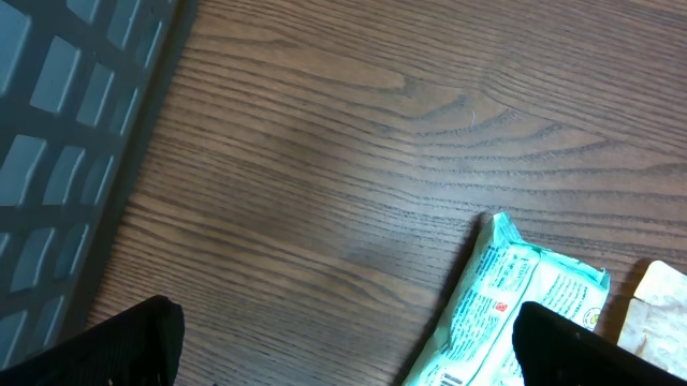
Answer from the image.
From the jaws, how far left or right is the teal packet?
right by 0.091 m
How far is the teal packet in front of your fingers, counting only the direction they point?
0.076 m
